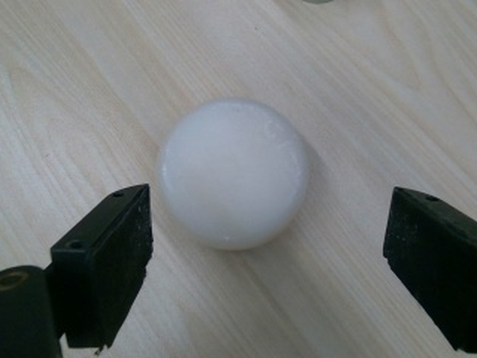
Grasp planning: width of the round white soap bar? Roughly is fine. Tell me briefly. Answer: The physical width of the round white soap bar comes out to 60 millimeters.
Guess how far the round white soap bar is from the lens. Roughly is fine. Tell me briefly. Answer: The range from the camera to the round white soap bar is 131 millimeters.
